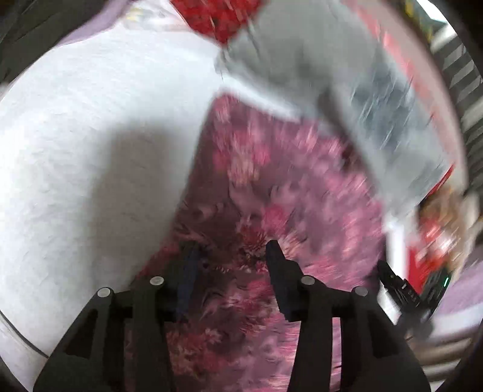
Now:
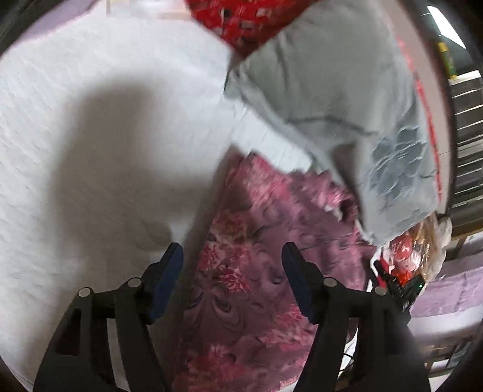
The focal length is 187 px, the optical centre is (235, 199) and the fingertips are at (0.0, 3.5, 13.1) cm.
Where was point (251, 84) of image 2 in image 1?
[234, 60]
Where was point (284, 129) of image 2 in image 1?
[268, 89]
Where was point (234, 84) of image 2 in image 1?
[222, 63]
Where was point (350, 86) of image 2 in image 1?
[308, 44]
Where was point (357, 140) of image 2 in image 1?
[332, 87]
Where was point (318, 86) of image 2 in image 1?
[282, 49]
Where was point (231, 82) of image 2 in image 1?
[220, 63]
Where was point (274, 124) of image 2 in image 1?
[259, 88]
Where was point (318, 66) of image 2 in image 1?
[279, 36]
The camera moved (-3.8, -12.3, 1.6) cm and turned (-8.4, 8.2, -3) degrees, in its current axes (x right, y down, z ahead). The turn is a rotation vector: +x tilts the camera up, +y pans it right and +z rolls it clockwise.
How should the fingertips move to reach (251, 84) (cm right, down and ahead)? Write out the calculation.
In image 1: (234, 60)
Lens distortion: too large to triangulate
Depth ~ 20.4 cm
Right of the camera ~ 2.1 cm
Down from the camera ~ -14.7 cm
Offset = (right, down, depth) - fingertips = (2.1, -14.7, 20.4) - (0.0, 3.5, 13.1) = (2.1, -18.2, 7.3) cm
Between the fingers? no
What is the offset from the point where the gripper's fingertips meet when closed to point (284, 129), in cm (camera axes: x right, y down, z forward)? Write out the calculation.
In image 1: (268, 89)
Lens distortion: too large to triangulate
Depth ~ 23.6 cm
Right of the camera ~ 6.7 cm
Down from the camera ~ -9.5 cm
Offset = (right, down, depth) - fingertips = (6.7, -9.5, 23.6) - (0.0, 3.5, 13.1) = (6.7, -13.0, 10.5) cm
Between the fingers? no
